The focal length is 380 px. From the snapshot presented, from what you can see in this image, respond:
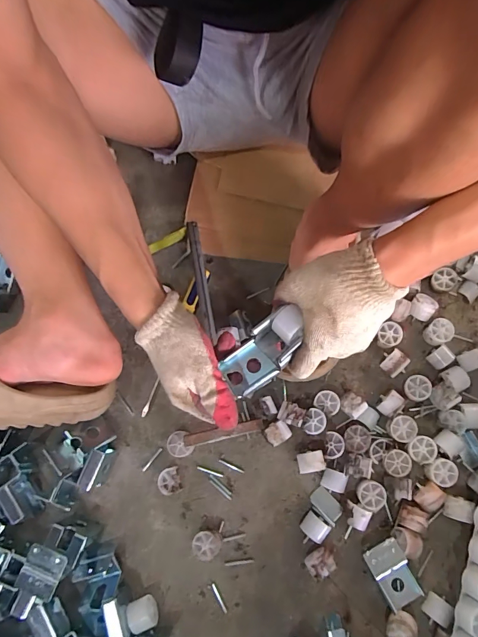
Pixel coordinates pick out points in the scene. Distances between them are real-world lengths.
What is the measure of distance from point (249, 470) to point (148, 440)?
0.146 meters

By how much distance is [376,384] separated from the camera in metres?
0.526

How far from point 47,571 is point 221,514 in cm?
20.8

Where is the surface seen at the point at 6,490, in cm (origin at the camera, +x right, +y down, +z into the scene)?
(-29.3, 22.0, 48.4)

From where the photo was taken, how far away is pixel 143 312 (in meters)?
0.356

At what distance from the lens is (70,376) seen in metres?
0.464

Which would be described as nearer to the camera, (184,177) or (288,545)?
(288,545)

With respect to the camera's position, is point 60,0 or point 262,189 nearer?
point 60,0

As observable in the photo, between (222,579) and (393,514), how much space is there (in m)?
0.241

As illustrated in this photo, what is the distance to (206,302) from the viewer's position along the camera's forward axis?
1.724 feet

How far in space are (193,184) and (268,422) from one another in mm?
387

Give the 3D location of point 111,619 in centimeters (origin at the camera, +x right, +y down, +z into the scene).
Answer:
(-15.0, 36.0, 43.2)

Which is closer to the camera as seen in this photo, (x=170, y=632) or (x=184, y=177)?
(x=170, y=632)

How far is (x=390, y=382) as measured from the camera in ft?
1.717

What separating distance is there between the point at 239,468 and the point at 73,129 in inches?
16.78

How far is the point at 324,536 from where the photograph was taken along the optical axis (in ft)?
1.493

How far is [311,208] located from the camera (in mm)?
477

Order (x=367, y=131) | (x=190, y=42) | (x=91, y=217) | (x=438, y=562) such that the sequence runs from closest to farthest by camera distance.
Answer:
(x=367, y=131)
(x=91, y=217)
(x=190, y=42)
(x=438, y=562)

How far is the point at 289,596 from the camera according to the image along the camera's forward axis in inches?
17.73

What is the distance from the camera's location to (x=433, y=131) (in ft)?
0.793

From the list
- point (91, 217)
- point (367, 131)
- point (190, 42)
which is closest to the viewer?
point (367, 131)

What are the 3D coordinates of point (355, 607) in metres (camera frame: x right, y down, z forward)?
(0.149, 0.369, 0.441)

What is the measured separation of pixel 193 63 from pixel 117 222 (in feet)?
0.629
